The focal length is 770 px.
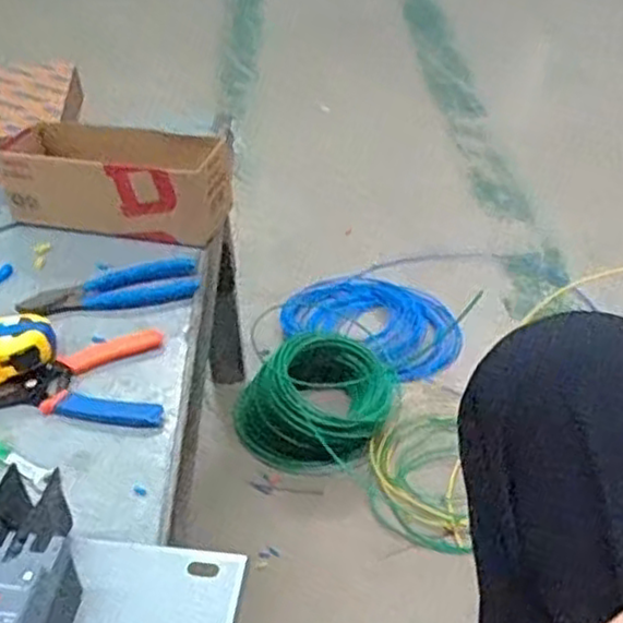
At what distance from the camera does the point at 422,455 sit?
3.659 ft

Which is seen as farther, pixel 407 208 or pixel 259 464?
pixel 407 208

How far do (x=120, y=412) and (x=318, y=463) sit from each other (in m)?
0.552

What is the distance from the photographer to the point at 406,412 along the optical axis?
1154 millimetres

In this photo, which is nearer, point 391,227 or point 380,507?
point 380,507

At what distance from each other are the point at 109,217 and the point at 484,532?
0.507 meters

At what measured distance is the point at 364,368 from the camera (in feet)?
3.811

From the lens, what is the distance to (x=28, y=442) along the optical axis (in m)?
0.566

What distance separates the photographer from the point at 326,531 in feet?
3.318

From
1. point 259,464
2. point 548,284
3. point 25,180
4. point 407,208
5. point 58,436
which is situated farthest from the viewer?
point 407,208

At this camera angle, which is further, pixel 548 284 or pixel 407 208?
pixel 407 208

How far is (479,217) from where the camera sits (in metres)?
1.667

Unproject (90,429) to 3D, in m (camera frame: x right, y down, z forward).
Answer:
(-0.167, 0.089, 0.576)

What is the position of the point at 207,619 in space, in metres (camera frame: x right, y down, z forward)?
(-0.060, 0.177, 0.440)

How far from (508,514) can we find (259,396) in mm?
667

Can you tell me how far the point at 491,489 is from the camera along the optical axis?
0.487 m

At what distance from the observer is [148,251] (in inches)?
30.43

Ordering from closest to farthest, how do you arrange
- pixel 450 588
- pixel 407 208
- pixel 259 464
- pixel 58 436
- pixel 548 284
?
pixel 58 436, pixel 450 588, pixel 259 464, pixel 548 284, pixel 407 208

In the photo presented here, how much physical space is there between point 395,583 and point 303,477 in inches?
7.75

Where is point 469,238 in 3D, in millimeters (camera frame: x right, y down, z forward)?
(347, -160, 1714)

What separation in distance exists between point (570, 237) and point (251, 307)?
0.761m

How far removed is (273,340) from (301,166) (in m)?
0.614

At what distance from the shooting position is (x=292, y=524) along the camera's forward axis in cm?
102.0
